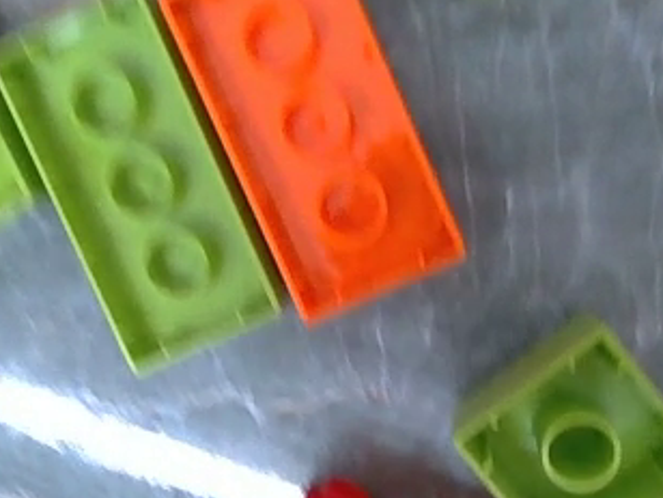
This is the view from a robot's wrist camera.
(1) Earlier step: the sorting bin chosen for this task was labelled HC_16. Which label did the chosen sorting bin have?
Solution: The chosen sorting bin was labelled HC_16.
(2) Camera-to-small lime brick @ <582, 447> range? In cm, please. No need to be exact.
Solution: 14 cm
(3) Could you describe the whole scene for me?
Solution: Several plastic toy bricks lie upside down on a shiny, scratched grey surface, with their hollow undersides showing. A lime green brick sits beside an orange one, with another bit of green at the left edge and a separate green brick at the lower right. A bright streak of reflected light crosses the lower left, and a bit of something red peeks in at the bottom.
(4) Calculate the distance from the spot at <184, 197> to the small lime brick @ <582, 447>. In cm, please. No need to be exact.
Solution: 8 cm
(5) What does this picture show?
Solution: It shows green and orange plastic building bricks lying upside down on a scuffed, metallic-looking surface.
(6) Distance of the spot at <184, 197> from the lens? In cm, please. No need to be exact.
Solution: 16 cm
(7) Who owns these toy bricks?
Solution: The photo can't tell me who owns them.
